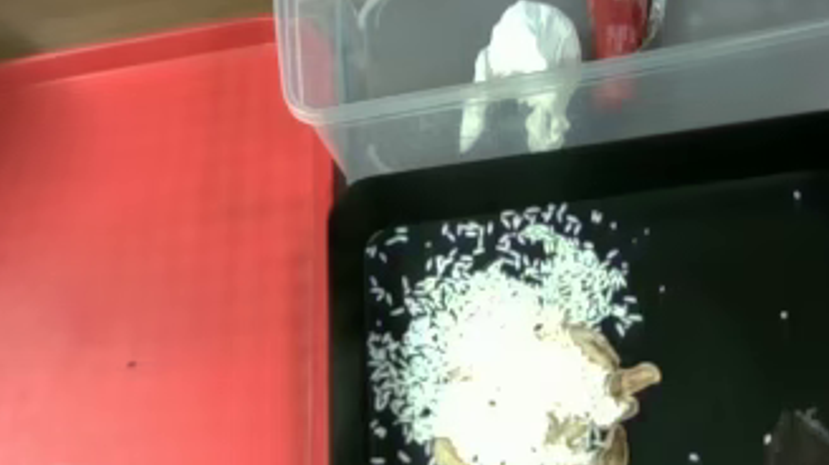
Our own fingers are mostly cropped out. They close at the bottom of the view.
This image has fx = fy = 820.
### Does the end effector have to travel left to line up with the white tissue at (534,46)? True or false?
false

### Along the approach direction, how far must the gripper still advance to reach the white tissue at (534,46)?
0.343 m

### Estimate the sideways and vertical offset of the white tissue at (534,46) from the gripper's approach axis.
right 0.083 m and down 0.060 m

